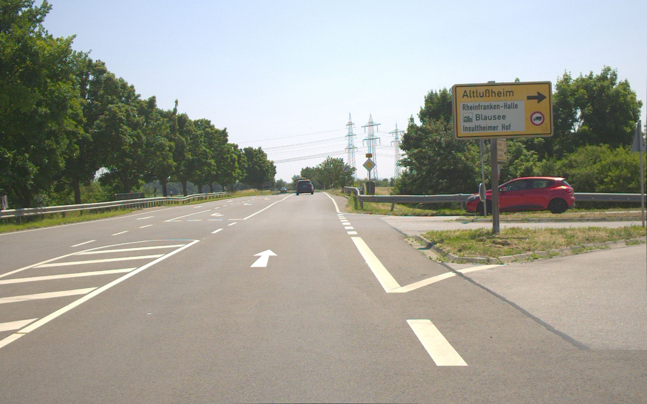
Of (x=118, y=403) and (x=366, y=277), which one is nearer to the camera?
(x=118, y=403)

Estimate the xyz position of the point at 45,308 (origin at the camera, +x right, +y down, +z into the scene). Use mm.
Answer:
(-3223, 1290, 13514)

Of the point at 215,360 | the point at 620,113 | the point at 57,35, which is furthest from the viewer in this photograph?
the point at 620,113

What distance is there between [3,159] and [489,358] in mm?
43002

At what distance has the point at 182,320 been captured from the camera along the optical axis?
12.7 m

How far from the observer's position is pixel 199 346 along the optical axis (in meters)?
10.6

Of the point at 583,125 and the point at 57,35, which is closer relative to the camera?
the point at 57,35

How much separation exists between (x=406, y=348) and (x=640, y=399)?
2949 mm

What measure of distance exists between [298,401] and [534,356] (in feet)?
9.29

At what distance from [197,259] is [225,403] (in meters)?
14.0

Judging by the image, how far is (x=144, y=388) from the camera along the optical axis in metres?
8.49

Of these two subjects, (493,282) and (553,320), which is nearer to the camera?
(553,320)

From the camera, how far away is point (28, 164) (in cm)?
5083

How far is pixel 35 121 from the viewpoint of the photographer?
4658 centimetres

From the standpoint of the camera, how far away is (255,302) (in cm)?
1426

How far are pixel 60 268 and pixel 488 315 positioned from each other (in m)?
9.27

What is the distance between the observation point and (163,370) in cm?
933

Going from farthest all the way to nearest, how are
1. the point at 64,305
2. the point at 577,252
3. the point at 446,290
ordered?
the point at 577,252
the point at 446,290
the point at 64,305

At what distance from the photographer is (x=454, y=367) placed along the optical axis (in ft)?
31.1

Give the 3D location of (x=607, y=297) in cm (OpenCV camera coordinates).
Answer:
(368, 127, 1484)

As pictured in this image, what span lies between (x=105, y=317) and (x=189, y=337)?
6.52 feet

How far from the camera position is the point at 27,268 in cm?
1941

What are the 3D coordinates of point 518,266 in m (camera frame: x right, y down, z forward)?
(3.37, 1.17, 19.76)
